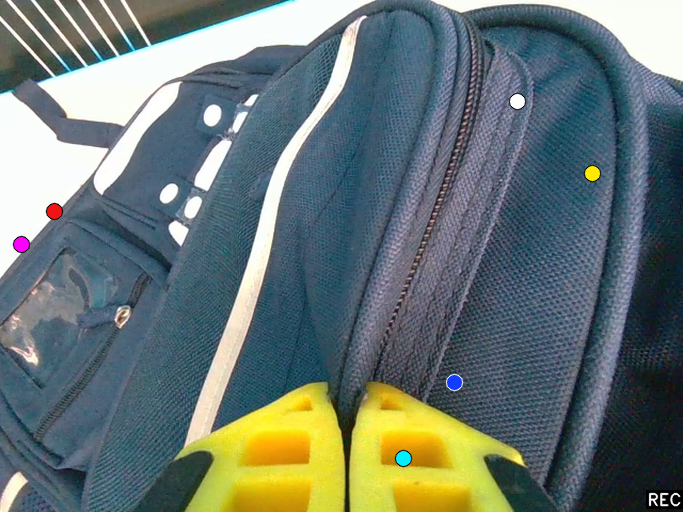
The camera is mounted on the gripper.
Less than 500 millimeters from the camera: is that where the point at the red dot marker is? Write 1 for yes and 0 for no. 1
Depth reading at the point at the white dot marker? 97 millimeters
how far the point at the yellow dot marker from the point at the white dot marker 24 millimeters
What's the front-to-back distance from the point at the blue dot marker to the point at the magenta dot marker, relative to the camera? 279 millimeters
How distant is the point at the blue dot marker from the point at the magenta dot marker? 419 millimeters
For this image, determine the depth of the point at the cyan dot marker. 71 millimeters
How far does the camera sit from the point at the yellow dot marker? 92 millimeters
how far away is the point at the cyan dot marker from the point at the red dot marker 419 millimeters
